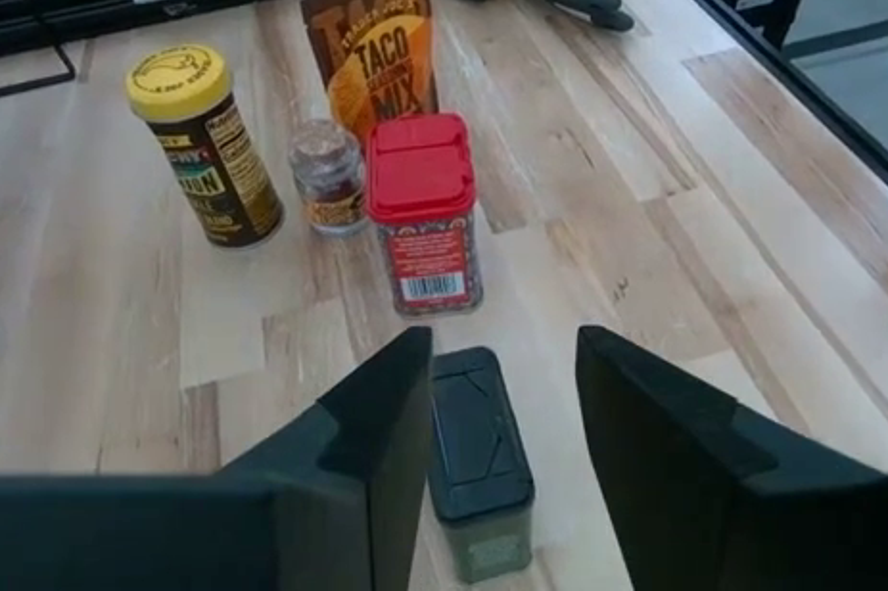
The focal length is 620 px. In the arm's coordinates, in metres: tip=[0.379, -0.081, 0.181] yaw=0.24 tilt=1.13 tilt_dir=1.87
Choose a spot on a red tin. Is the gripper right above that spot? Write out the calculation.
Red tin: pixel (420, 215)
Going straight down, the gripper lands: below the picture
Error right in the picture ≈ -0.037 m
Error up in the picture ≈ 0.135 m
Picture right, in the arm's axes = (cos(yaw), sin(yaw)) = (cos(0.24), sin(0.24)) = (0.971, 0.238)
Picture up, in the arm's axes = (-sin(yaw), cos(yaw)) = (-0.238, 0.971)
Move = error right · picture right + error up · picture up = -0.037 · (0.971, 0.238) + 0.135 · (-0.238, 0.971) = (-0.068, 0.122) m
Goal = tip + move = (0.379, -0.081) + (-0.068, 0.122) = (0.311, 0.041) m
Length of the move = √((-0.068)² + 0.122²) = 0.140 m
Lined up (within 0.02 m)? 0.140 ≥ 0.02, so no
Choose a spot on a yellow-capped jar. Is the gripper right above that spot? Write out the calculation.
Yellow-capped jar: pixel (204, 144)
Going straight down, the gripper lands: below the picture
Error right in the picture ≈ -0.147 m
Error up in the picture ≈ 0.190 m
Picture right, in the arm's axes = (cos(yaw), sin(yaw)) = (cos(0.24), sin(0.24)) = (0.971, 0.238)
Picture up, in the arm's axes = (-sin(yaw), cos(yaw)) = (-0.238, 0.971)
Move = error right · picture right + error up · picture up = -0.147 · (0.971, 0.238) + 0.190 · (-0.238, 0.971) = (-0.188, 0.150) m
Goal = tip + move = (0.379, -0.081) + (-0.188, 0.150) = (0.191, 0.069) m
Length of the move = √((-0.188)² + 0.150²) = 0.241 m
Lined up (within 0.02 m)? 0.241 ≥ 0.02, so no
